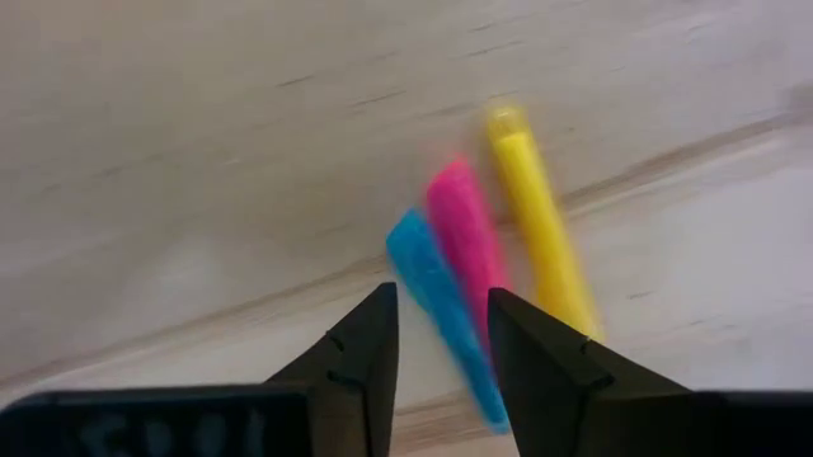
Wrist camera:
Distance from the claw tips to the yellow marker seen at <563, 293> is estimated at 39 mm.
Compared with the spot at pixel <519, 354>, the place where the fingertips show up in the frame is higher.
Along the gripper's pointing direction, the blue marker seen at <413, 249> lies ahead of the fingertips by 13 mm.
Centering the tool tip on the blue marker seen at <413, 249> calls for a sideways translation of 9 mm to the left.
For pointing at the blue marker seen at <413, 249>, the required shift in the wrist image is up.
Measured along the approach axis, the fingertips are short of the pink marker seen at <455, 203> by 13 mm.
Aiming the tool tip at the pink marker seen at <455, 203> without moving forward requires 2 mm to the right and 24 mm up.
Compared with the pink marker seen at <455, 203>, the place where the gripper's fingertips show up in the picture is lower.
